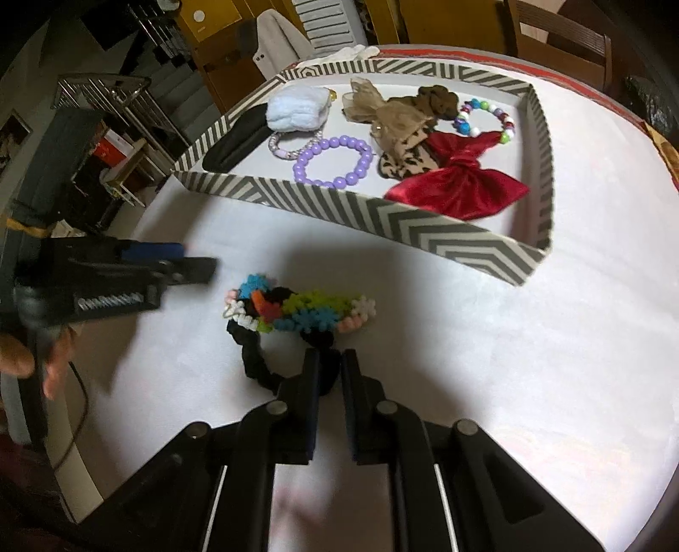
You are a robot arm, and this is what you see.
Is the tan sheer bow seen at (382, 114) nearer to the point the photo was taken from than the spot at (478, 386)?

No

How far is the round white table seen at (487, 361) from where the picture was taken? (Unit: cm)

Approximately 10.7 cm

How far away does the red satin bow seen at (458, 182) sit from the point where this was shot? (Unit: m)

Approximately 0.128 m

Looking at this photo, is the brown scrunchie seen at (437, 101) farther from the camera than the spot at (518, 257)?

Yes

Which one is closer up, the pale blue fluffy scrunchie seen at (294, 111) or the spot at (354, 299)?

The spot at (354, 299)

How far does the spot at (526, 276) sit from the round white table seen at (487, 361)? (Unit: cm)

Approximately 4.7 cm

